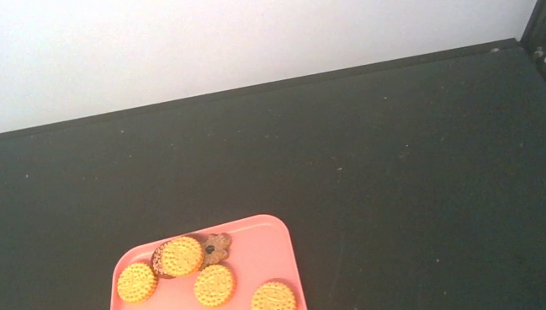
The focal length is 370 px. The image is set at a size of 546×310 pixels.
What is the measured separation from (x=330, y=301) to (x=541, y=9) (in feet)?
1.621

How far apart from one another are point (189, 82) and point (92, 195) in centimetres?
23.8

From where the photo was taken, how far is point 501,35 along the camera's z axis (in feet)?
1.864

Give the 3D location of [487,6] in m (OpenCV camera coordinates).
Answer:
(0.298, -0.206, 0.529)

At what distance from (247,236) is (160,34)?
0.325m

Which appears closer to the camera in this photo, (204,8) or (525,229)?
(525,229)

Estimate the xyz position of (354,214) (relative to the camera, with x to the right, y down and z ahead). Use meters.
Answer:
(0.094, 0.069, 0.425)

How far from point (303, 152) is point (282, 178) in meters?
0.048

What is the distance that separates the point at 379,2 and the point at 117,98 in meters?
0.449

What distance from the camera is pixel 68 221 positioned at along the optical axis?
1.642 ft

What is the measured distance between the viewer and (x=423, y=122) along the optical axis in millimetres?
485

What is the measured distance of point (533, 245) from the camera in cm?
36.8

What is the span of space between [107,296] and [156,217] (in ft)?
0.367

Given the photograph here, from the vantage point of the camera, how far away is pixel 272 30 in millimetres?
541

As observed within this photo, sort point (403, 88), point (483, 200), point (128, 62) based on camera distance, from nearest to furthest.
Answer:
1. point (483, 200)
2. point (403, 88)
3. point (128, 62)

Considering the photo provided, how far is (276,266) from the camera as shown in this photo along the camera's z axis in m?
0.401

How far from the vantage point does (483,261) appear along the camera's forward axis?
367mm

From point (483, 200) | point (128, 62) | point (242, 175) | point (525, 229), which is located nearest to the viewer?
point (525, 229)

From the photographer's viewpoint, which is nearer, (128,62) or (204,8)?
(204,8)

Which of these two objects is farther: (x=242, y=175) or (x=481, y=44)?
(x=481, y=44)

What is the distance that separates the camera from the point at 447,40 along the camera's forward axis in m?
0.569

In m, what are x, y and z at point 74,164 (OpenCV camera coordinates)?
(-0.323, 0.016, 0.572)

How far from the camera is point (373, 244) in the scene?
39.9 cm
